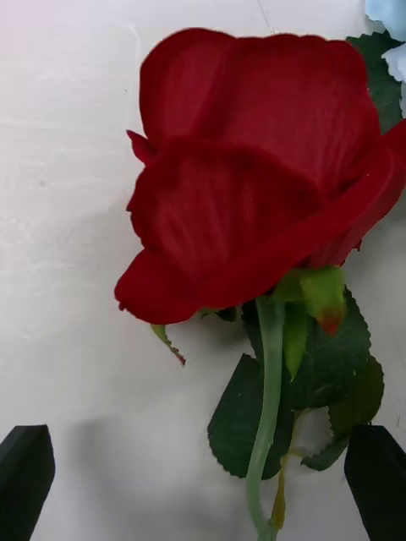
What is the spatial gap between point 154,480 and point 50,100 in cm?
15.4

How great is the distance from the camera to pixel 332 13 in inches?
5.68

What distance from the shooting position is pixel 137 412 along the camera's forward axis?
126 millimetres

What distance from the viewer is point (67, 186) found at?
12.9cm

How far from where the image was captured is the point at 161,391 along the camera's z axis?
127mm

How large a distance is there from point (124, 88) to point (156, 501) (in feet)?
0.534

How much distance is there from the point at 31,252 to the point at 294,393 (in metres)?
0.108

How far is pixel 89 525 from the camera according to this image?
0.398ft

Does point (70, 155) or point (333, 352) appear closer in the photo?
point (333, 352)

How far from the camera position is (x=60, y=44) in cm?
13.3

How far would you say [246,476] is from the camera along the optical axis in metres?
0.118

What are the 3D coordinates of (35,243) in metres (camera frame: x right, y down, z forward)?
(-0.063, -0.011, 0.127)

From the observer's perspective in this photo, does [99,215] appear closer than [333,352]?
No

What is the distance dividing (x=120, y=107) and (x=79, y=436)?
129 millimetres

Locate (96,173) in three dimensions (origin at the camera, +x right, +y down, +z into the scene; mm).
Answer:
(-41, -38, 131)

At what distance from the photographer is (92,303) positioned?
0.127m

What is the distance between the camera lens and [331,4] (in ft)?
0.474

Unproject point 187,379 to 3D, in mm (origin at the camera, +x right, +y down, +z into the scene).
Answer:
(-5, 42, 128)

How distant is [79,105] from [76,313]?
8.3cm

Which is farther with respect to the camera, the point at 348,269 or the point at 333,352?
the point at 348,269
